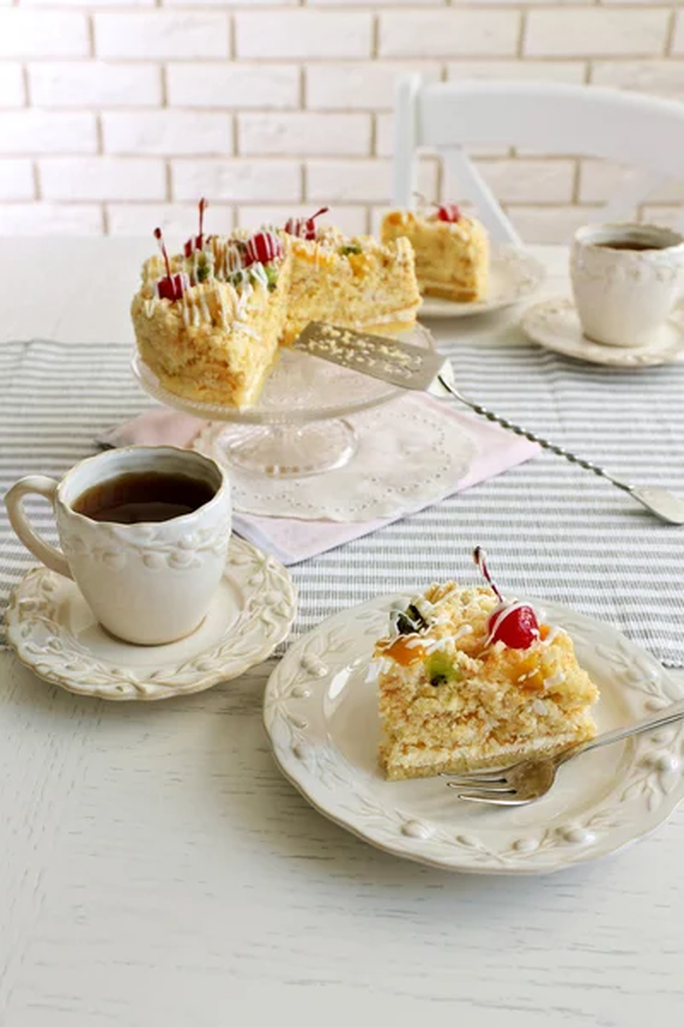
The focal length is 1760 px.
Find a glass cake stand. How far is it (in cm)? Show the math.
Pixel: (289, 413)
Endpoints: (156, 399), (402, 392)
Size in the image = sqrt((402 - 156)**2 + (399 - 392)**2) = 246 px
Real size ~ 19.7 cm
Distance = focal length * real size / size in the image = 1760 * 19.7 / 246 = 140.9 cm
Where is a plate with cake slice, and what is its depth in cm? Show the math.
Pixel: (462, 262)
Endpoints: (383, 219), (529, 296)
Size in the image = sqrt((529 - 383)**2 + (296 - 219)**2) = 165 px
Real size ~ 15.3 cm
Distance = focal length * real size / size in the image = 1760 * 15.3 / 165 = 163.2 cm
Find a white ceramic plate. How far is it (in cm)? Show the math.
Pixel: (151, 670)
Endpoints: (14, 649), (291, 618)
Size in the image = sqrt((291 - 14)**2 + (649 - 618)**2) = 279 px
Real size ~ 18.2 cm
Distance = focal length * real size / size in the image = 1760 * 18.2 / 279 = 114.8 cm
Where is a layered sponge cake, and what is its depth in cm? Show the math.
Pixel: (262, 302)
Endpoints: (139, 336), (412, 261)
Size in the image = sqrt((412 - 139)**2 + (336 - 261)**2) = 283 px
Real size ~ 23.0 cm
Distance = focal length * real size / size in the image = 1760 * 23.0 / 283 = 143.0 cm
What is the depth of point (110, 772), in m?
1.083
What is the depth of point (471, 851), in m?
1.001
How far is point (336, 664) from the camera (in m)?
1.121
